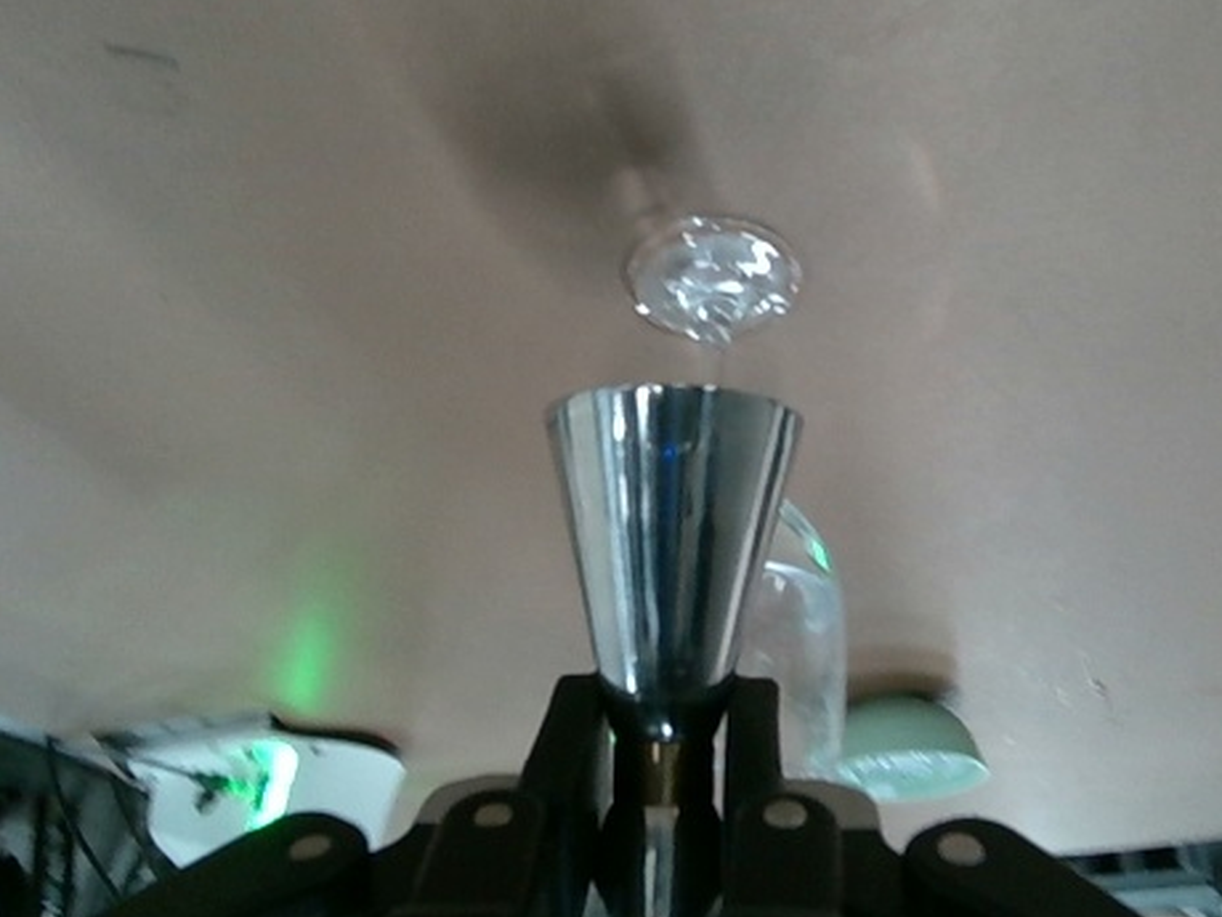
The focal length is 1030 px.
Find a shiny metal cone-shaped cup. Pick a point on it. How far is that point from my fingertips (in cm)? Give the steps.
Where the fingertips would meet: pixel (663, 778), depth ≈ 16.4 cm
Shiny metal cone-shaped cup: pixel (670, 469), depth ≈ 14.5 cm
Forward = object depth − fingertip depth = 14.5 − 16.4 = -1.9 cm
Right of the fingertips ≈ 0.2 cm
Down from the fingertips ≈ -5.1 cm
Distance = √(forward² + right² + down²) = √((-1.9)² + 0.2² + (-5.1)²) = 5.4 cm
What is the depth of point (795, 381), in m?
0.468
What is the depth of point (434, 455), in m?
0.508
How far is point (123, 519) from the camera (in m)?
0.548
